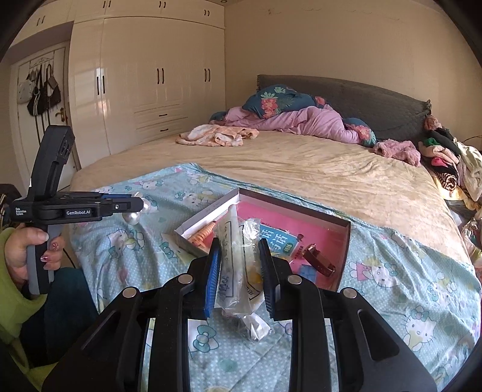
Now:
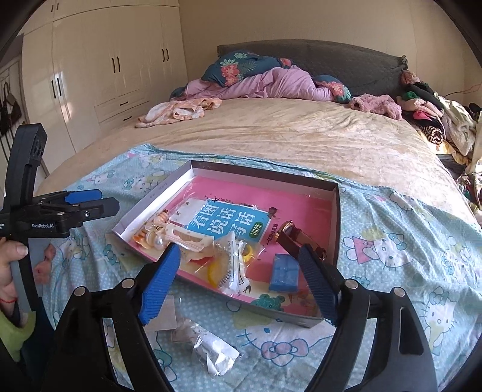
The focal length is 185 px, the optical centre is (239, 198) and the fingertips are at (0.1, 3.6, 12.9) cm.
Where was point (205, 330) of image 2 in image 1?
[249, 309]
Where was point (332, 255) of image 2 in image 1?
[339, 272]
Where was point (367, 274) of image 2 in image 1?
[363, 288]
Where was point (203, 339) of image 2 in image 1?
[248, 314]
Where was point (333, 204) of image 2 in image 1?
[345, 237]
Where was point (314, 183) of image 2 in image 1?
[333, 220]
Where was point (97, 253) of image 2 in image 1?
[156, 247]
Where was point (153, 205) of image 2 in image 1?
[207, 218]
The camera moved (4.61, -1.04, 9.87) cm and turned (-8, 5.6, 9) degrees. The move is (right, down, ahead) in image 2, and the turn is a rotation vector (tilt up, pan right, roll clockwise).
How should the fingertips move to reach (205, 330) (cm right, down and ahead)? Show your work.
Same point in image 1: (249, 309)
Lens distortion: too large to triangulate
Depth ≈ 14.6 cm
Right of the camera ≈ -3.3 cm
Down from the camera ≈ 13.1 cm
From the fingertips = (right, down, depth) - fingertips = (-3.3, 13.1, 14.6) - (0.1, 3.6, 12.9) = (-3.4, 9.5, 1.7) cm
Is that point where the fingertips would close? no
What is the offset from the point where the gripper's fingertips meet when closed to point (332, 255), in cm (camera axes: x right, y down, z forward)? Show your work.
Same point in image 1: (339, 272)
Lens distortion: too large to triangulate
Depth ≈ 19.5 cm
Right of the camera ≈ 11.2 cm
Down from the camera ≈ 6.9 cm
From the fingertips = (right, down, depth) - fingertips = (11.2, 6.9, 19.5) - (0.1, 3.6, 12.9) = (11.1, 3.3, 6.6) cm
Is that point where the fingertips would close? no
